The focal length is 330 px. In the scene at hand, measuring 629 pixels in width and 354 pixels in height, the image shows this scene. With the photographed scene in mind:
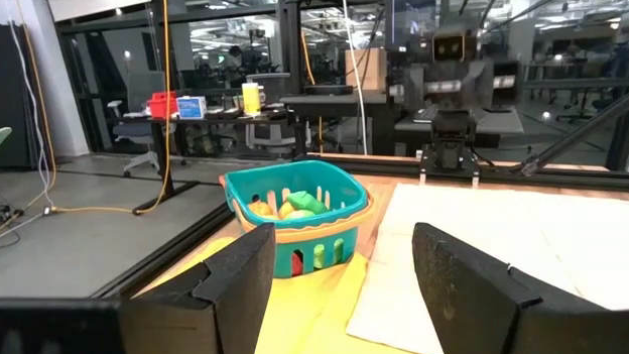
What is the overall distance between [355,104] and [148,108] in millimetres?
1927

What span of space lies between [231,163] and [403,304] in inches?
140.05

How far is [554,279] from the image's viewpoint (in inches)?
14.64

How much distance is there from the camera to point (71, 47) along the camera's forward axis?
391.7 centimetres

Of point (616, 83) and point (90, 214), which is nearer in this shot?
point (90, 214)

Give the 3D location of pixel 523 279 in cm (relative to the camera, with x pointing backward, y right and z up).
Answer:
(-6.6, 4.3, -2.1)

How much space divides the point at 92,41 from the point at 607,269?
4.845 metres

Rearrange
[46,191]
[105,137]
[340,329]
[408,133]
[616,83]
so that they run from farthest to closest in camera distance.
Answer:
[105,137]
[46,191]
[616,83]
[408,133]
[340,329]

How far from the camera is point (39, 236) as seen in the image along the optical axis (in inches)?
91.40

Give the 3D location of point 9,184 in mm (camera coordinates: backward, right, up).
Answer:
(-3484, -3268, -77)

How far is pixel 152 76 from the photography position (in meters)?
3.479

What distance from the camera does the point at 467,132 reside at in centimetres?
67.1

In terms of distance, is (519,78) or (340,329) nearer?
(340,329)

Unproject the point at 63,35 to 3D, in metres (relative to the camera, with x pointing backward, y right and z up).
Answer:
(-3.893, -3.000, 1.682)

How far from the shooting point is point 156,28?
11.410 ft

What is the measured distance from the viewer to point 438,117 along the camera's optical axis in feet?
2.209

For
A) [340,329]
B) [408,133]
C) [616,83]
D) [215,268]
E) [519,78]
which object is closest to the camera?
[215,268]

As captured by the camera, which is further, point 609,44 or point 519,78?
point 609,44

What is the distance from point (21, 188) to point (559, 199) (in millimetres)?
4399

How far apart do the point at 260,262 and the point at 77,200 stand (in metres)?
3.565

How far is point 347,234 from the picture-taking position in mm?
399

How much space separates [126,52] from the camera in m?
3.762

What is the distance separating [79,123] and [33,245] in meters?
2.439
